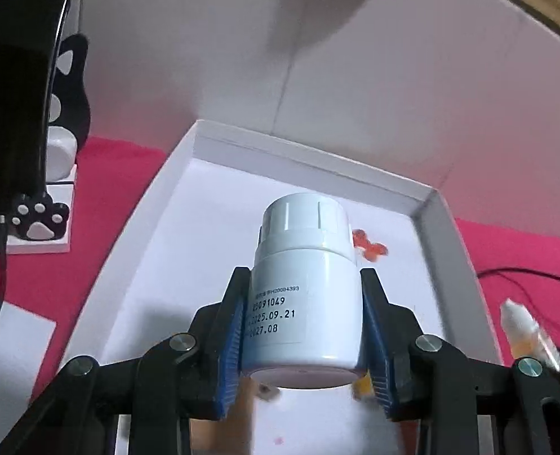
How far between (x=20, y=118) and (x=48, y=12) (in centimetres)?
8.0

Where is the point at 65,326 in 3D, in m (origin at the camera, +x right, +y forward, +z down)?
(-0.134, 0.181, 0.064)

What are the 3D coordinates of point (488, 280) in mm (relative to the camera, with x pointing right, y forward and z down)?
(218, 317, 61)

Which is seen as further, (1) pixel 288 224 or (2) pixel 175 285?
(2) pixel 175 285

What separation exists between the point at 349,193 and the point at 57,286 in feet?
0.894

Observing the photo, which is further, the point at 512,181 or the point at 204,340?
the point at 512,181

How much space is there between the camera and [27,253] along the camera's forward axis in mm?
201

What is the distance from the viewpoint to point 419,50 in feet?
0.841

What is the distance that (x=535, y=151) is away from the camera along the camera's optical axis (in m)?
0.322

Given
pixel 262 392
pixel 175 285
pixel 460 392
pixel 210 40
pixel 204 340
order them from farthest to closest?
pixel 210 40, pixel 175 285, pixel 262 392, pixel 204 340, pixel 460 392

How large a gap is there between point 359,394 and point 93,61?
0.340 meters

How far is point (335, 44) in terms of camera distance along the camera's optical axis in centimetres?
25.6

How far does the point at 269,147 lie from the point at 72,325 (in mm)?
226

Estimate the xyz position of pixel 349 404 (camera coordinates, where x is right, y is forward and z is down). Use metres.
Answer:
(0.041, 0.194, 0.111)

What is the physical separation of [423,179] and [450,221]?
7.0 centimetres

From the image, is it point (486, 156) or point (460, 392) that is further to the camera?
point (486, 156)

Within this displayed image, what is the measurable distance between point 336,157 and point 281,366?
265mm

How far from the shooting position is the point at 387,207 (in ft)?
1.141

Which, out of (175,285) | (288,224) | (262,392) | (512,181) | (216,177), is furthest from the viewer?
(512,181)

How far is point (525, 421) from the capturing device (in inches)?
1.90

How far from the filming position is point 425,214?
1.119 ft

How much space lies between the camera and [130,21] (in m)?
0.236

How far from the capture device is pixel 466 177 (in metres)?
0.349
